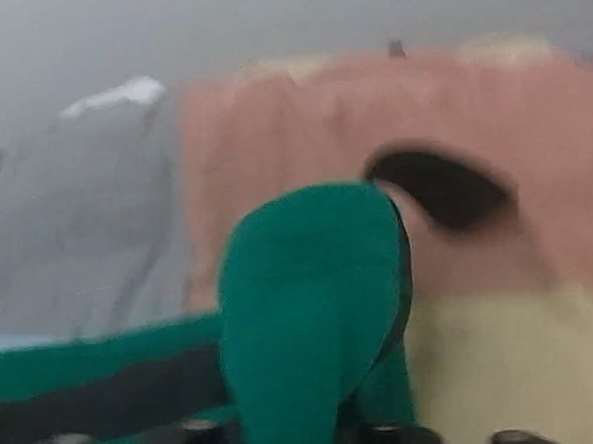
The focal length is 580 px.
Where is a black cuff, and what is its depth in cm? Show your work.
Pixel: (442, 194)
Opposite edges: (385, 148), (496, 221)
Span in the image = √((496 − 385)² + (221 − 148)²) = 133 px
Actual span ≈ 5.2 cm
Distance from the camera = focal length × actual span / span in the image = 580 × 5.2 / 133 = 22.7 cm
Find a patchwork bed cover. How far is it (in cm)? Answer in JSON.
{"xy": [356, 127], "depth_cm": 24.5}
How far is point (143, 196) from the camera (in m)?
0.264
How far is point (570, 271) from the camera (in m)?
0.190
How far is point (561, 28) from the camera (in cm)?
120.6
